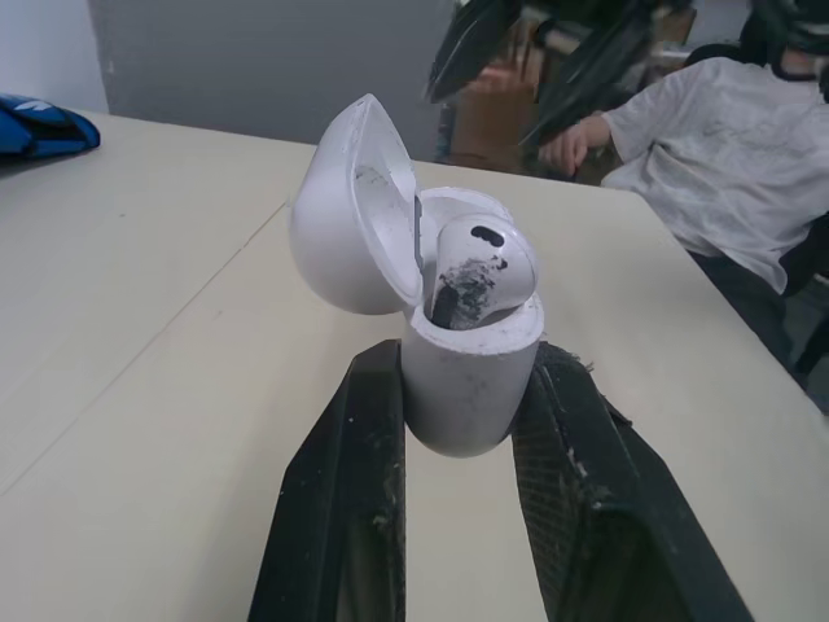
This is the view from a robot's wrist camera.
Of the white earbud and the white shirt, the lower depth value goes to the white earbud.
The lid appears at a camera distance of 6.1 cm.
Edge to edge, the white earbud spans 1.4 cm.
